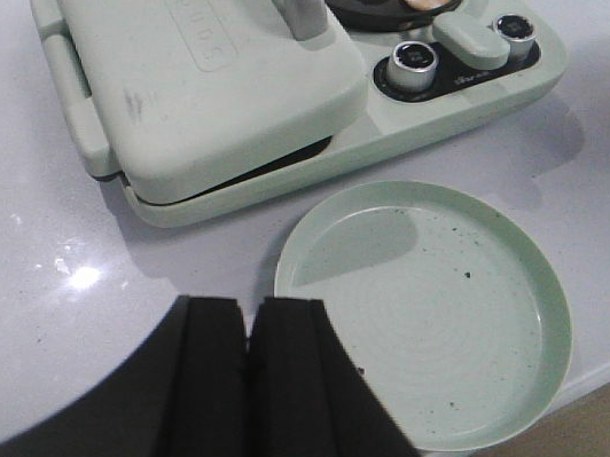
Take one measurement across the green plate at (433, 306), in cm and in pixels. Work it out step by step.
True size ≈ 18.4 cm
Edge pixels: (335, 194), (541, 415)
Size in the image = √((541 - 335)² + (415 - 194)²) = 302 px
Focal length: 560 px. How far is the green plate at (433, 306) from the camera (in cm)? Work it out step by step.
Distance from the camera = focal length · true size / size in the image = 560 · 18.4 / 302 = 34.1 cm
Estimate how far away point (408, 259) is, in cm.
39.6
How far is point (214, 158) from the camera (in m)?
0.333
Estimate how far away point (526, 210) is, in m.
0.421
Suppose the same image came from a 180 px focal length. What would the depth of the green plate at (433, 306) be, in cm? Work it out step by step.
Distance from the camera = focal length · true size / size in the image = 180 · 18.4 / 302 = 11.0 cm
